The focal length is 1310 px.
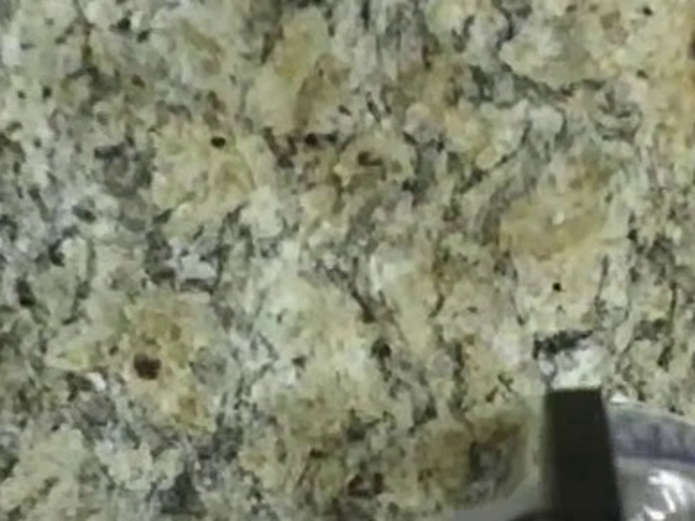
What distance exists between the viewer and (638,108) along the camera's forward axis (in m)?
0.317

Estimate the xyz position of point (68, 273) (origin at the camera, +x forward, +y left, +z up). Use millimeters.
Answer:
(333, 66, -4)

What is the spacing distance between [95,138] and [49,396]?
64 millimetres

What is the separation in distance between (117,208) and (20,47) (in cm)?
4.5

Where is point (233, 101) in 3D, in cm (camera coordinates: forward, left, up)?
(33.0, 2.6, 3.8)

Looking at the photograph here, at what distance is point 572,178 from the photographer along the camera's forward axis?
1.045ft

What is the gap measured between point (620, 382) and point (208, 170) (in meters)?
0.113

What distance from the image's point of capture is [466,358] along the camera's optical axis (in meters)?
0.320

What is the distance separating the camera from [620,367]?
31.5 centimetres

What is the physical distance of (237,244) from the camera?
1.077 ft

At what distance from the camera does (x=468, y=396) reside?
0.320 meters

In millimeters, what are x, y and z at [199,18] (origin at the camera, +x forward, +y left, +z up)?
(332, 34, 58)

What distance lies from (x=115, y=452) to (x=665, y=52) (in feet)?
0.544

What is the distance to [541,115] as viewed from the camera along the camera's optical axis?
320mm

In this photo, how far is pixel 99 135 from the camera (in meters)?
0.334

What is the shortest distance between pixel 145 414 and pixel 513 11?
0.436 feet

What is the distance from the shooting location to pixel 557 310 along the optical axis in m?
0.318
